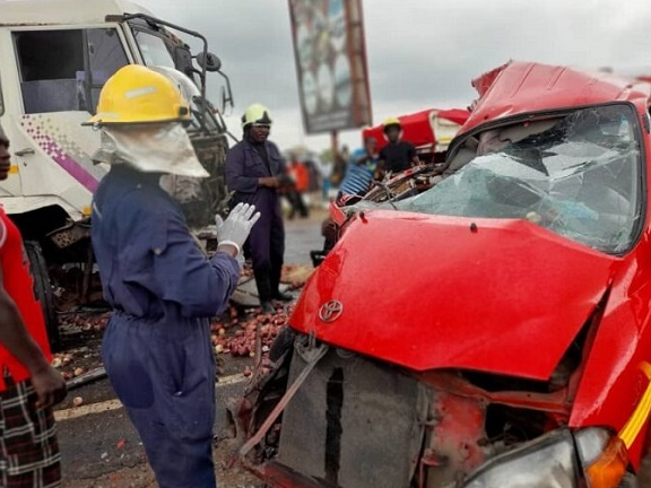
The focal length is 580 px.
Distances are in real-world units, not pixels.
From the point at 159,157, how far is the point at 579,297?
1560 millimetres

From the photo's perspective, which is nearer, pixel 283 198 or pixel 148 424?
pixel 148 424

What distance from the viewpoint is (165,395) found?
2114 millimetres

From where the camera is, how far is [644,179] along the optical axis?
8.78 feet

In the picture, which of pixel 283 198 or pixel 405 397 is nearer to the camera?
pixel 405 397

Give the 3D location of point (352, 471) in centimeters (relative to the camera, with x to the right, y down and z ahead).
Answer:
(10, 87, 220)

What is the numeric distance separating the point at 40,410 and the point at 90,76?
3.87 meters

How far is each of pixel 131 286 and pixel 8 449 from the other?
778 mm

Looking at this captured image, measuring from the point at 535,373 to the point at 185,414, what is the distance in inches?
48.9

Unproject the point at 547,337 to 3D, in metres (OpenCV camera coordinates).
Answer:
(0.75, 0.31, 1.95)

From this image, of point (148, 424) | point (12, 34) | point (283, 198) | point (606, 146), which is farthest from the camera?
point (283, 198)

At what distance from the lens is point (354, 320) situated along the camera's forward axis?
2.21 meters

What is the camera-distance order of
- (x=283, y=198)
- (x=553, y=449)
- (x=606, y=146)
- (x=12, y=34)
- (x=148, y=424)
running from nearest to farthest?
(x=553, y=449)
(x=148, y=424)
(x=606, y=146)
(x=12, y=34)
(x=283, y=198)

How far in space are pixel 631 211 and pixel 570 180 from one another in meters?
0.36

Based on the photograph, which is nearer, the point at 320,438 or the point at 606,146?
the point at 320,438

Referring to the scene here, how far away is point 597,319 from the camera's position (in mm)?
2060

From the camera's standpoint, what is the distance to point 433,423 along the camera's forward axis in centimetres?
204

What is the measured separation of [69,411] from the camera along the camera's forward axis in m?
3.95

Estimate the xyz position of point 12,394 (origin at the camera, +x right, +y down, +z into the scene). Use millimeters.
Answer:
(-1126, 544, 2092)

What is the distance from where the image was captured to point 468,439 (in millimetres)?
1991

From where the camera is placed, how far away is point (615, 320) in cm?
205

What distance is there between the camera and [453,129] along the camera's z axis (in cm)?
1026

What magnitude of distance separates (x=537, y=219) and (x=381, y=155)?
5453mm
